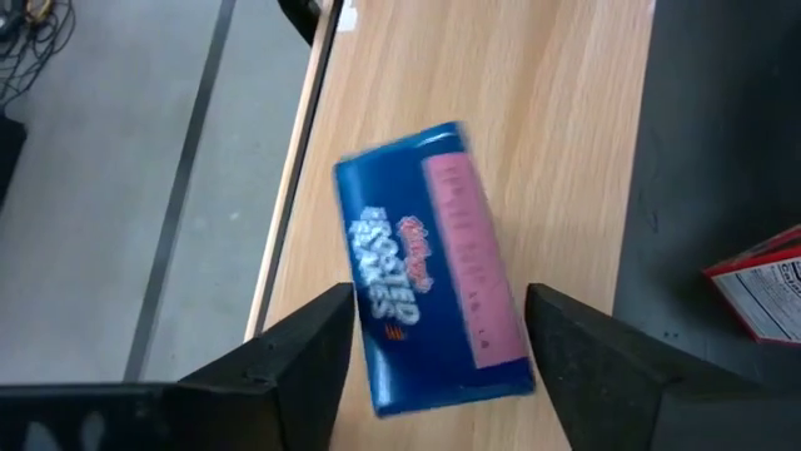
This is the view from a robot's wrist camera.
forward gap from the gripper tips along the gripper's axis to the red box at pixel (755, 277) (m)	0.059
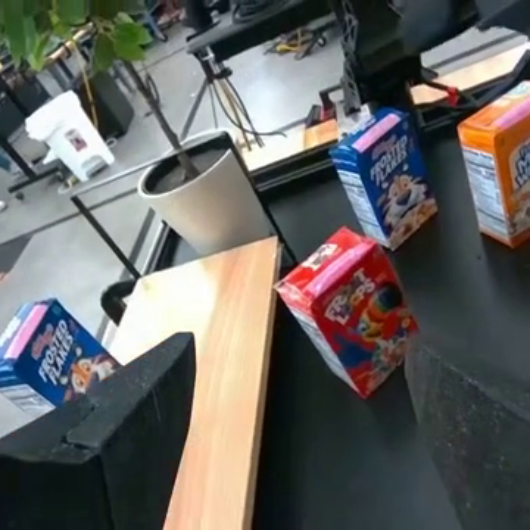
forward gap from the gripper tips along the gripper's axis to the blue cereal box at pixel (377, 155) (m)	0.359
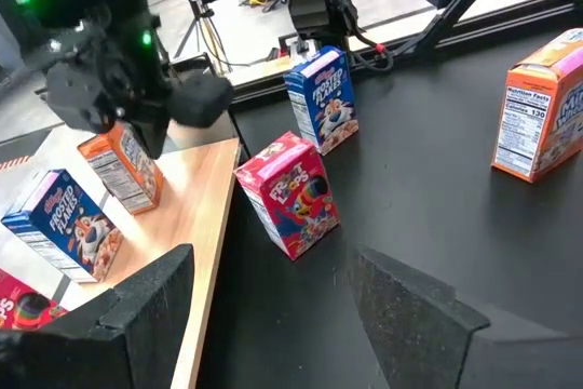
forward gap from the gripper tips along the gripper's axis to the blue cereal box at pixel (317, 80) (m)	0.356
